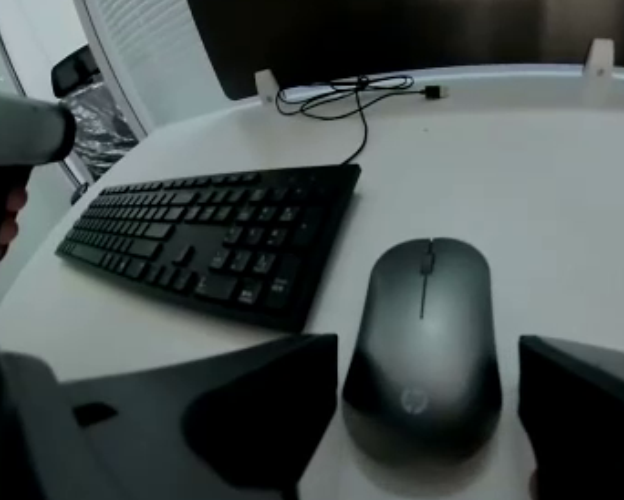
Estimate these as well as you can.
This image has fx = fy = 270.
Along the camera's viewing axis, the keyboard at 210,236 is 21.5 cm out.
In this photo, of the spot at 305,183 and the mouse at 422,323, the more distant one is the spot at 305,183.
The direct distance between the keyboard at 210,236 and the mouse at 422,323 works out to 17.0 cm.
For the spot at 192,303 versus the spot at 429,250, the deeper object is the spot at 192,303.
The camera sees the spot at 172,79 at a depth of 57.4 cm.
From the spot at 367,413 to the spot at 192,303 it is 13.3 cm.
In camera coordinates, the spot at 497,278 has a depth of 12.0 cm.
